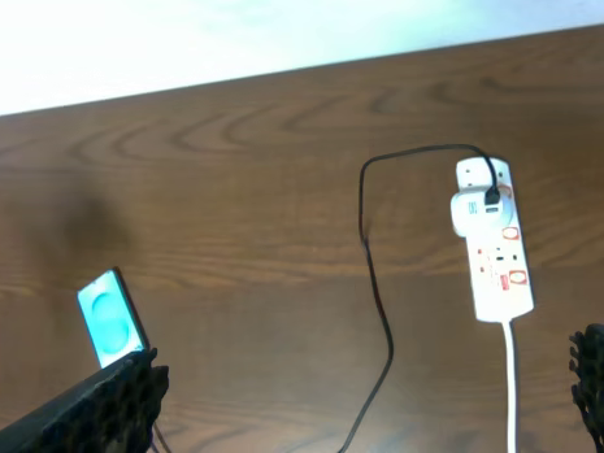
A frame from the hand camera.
Question: Lateral offset, tool tip to the white adapter at 486,223? Round it. Say it as you would aloud.
Answer: Right sixteen centimetres.

Question: Teleop check — nudging the hand 60 centimetres forward, would it still be short of the white adapter at 486,223? True or false?
Answer: False.

